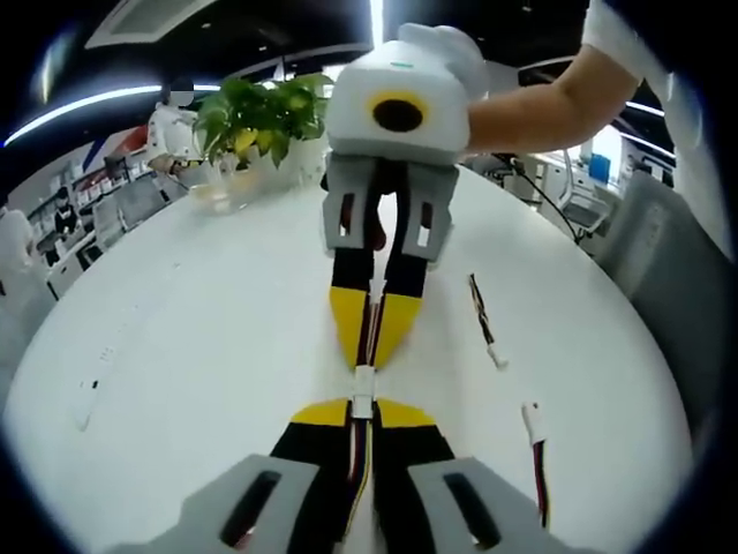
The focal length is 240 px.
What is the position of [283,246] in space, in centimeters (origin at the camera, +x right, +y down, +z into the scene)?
(-10.3, -5.0, 28.7)

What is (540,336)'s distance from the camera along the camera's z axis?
5.93 inches

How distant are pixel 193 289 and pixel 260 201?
0.326 meters

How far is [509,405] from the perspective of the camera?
0.371 ft

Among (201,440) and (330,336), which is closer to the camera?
(201,440)

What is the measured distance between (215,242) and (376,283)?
10.84 inches

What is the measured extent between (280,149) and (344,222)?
0.429 meters

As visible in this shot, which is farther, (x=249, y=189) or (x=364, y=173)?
(x=249, y=189)

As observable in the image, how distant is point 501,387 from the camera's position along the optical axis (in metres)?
0.124

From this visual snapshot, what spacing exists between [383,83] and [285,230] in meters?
0.278

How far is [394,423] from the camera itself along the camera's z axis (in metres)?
0.081

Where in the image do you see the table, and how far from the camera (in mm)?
(185, 345), 160 mm

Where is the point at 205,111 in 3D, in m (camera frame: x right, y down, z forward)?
(-0.376, -0.410, 0.363)

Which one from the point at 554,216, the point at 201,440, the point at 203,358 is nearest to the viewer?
the point at 201,440

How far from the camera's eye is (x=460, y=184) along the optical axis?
510mm

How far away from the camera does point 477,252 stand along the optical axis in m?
0.253

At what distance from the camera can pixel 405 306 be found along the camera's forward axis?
136mm

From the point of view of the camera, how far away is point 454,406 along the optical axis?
0.391 ft
